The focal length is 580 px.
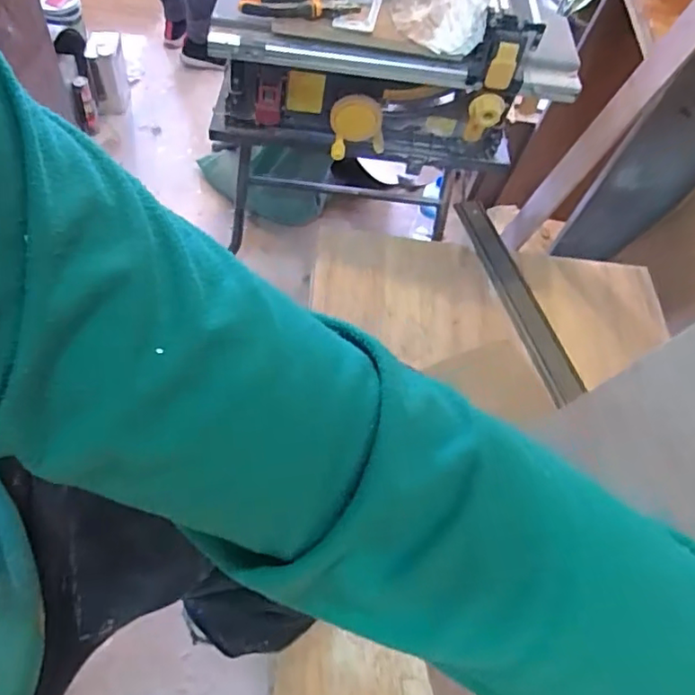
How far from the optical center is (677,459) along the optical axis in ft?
1.55

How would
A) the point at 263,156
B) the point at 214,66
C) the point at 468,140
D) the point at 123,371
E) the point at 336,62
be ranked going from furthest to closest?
the point at 214,66 > the point at 263,156 > the point at 468,140 > the point at 336,62 > the point at 123,371

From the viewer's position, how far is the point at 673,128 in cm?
101.5

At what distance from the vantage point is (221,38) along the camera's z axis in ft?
2.87

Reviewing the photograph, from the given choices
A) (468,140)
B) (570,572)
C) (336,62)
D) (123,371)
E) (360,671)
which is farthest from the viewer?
(468,140)

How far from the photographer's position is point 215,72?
6.651 feet

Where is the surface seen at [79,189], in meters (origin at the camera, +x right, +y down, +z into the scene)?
(-0.076, -0.045, 0.150)

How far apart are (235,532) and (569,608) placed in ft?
0.37

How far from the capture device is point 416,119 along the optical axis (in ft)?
3.71

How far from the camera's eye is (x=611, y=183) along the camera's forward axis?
43.83 inches

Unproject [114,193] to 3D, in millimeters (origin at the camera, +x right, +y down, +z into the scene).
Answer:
(-71, -47, 163)

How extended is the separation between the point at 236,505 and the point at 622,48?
1399mm

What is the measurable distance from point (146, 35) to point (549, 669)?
2.57 m

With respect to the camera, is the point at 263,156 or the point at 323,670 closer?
the point at 323,670

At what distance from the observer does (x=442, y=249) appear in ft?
3.55

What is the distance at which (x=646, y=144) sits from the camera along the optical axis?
41.18 inches

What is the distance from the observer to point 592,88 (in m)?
1.34

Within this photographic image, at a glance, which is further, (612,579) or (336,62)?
(336,62)

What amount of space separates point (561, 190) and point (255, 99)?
0.60m

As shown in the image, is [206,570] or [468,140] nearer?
[206,570]

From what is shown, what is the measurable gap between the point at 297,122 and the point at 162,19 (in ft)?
4.93

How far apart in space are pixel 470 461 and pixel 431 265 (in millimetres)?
871

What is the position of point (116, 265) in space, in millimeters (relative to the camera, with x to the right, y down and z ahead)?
(-64, -23, 152)
